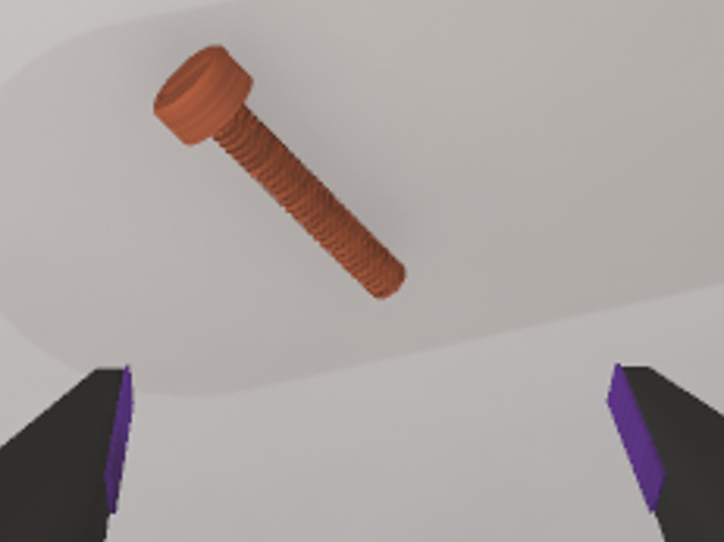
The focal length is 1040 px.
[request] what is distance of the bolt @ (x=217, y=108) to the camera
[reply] 0.195 m
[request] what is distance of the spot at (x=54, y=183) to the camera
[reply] 0.222 m
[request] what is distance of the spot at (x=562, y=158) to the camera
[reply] 0.230 m
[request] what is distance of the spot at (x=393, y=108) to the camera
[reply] 0.219 m
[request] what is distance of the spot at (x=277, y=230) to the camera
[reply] 0.234 m
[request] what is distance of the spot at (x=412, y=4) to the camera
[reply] 0.206 m
